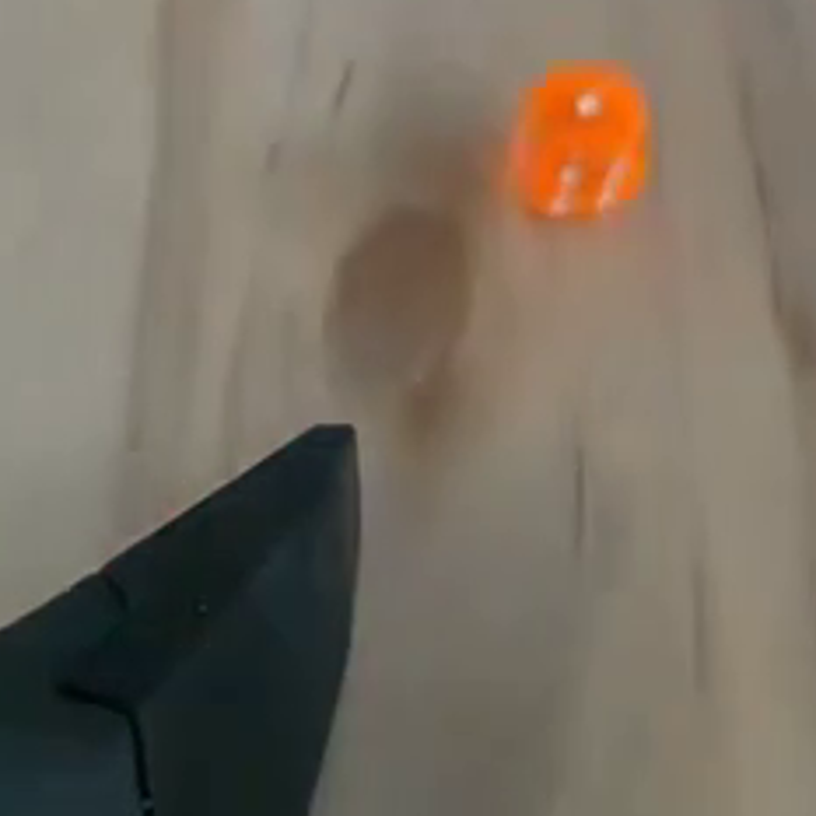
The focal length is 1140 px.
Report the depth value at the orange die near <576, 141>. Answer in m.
0.135 m
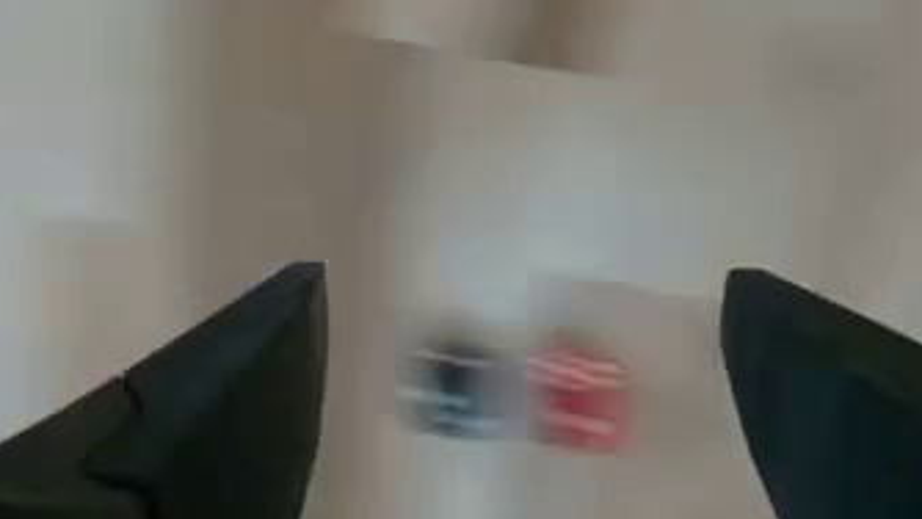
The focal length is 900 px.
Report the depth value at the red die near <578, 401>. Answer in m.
0.184 m
